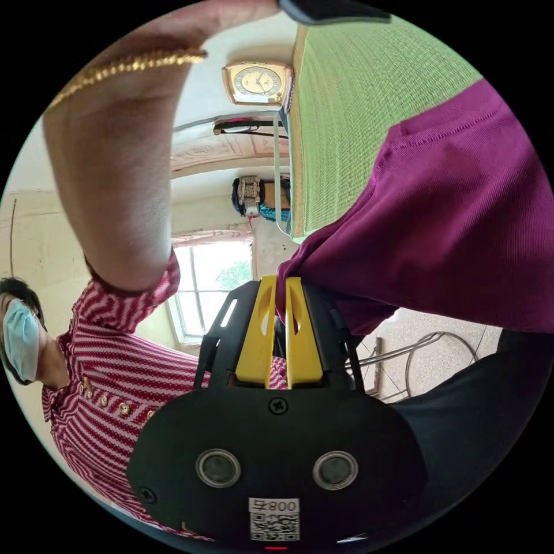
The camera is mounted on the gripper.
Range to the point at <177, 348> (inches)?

The point at <177, 348> sits about 121.0 inches away.

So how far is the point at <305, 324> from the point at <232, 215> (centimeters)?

My estimate is 291.0 centimeters.

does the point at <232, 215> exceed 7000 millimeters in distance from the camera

nope

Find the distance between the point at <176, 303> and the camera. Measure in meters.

Estimated at 3.223 meters.

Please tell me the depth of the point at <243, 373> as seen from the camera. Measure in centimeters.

That's 6.0 centimeters.

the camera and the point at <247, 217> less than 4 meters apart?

yep

